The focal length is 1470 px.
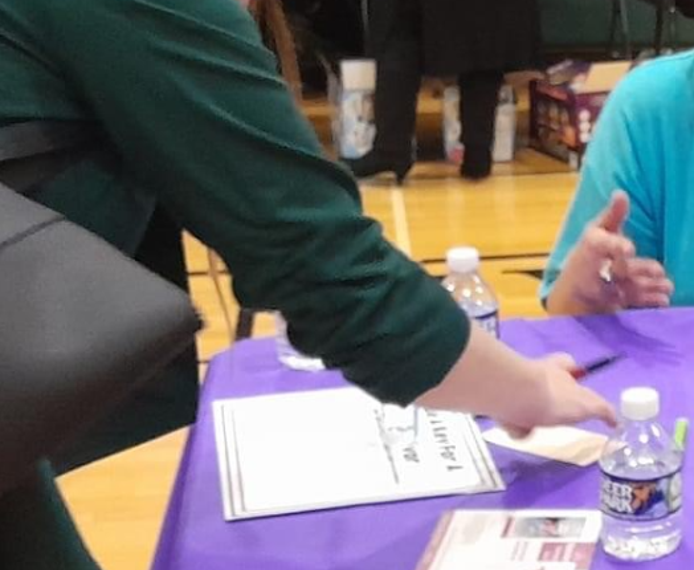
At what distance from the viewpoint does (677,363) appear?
158cm

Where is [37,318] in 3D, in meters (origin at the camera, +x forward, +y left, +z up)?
(0.82, 0.17, -0.02)

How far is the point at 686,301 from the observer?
1941 mm

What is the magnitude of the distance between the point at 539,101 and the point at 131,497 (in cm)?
314

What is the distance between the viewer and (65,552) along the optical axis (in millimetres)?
1019

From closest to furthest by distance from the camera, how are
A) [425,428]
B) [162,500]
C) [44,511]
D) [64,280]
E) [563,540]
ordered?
1. [64,280]
2. [44,511]
3. [563,540]
4. [425,428]
5. [162,500]

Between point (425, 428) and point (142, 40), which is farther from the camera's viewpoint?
point (425, 428)

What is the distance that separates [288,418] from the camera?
1510 millimetres

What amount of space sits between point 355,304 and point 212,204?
5.0 inches

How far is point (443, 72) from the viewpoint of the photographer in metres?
4.94

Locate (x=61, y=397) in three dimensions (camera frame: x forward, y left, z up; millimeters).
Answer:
(816, 157, -61)

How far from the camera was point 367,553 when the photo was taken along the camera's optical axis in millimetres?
1216

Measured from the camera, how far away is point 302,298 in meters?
1.04

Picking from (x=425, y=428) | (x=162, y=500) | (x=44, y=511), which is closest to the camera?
(x=44, y=511)

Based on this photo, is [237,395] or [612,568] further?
[237,395]

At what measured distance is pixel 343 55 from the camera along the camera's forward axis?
21.0 feet

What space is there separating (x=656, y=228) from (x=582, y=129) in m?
3.32

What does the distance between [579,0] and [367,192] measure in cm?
241

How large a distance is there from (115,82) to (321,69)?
18.6 feet

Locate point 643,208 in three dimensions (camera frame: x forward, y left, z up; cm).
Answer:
(196, -39, 10)

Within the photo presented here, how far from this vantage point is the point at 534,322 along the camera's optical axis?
172cm

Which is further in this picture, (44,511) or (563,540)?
(563,540)

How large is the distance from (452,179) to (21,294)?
14.3 feet
